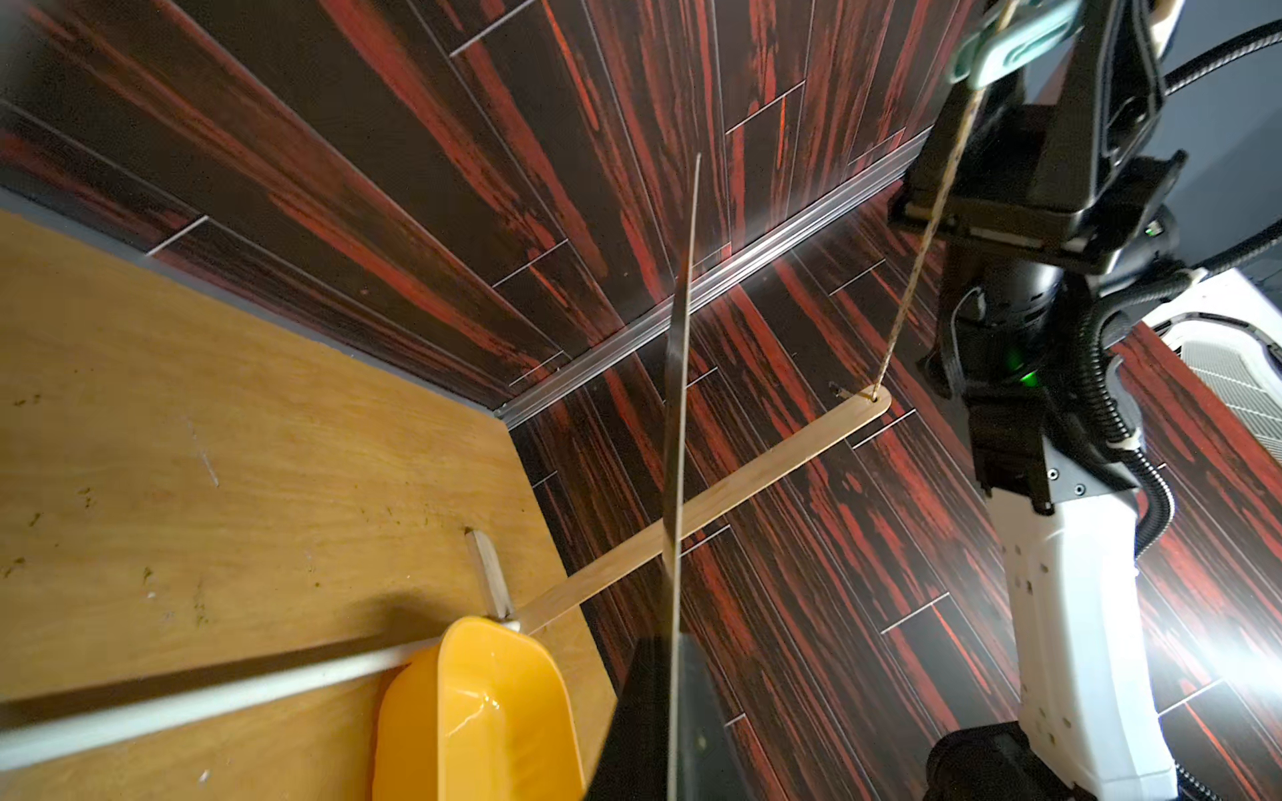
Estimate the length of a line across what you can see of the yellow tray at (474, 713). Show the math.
Physical span ≈ 15.7 cm
Opposite edges: (380, 709), (569, 709)
Apparent span = 569 − 380 = 189 px
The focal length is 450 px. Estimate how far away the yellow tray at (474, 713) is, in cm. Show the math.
Distance = focal length × physical span / apparent span = 450 × 15.7 / 189 = 37.4 cm
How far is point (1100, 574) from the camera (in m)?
0.259
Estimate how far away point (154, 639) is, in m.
0.227
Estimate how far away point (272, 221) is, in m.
0.369
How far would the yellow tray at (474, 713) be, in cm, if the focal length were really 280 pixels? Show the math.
Distance = focal length × physical span / apparent span = 280 × 15.7 / 189 = 23.3 cm
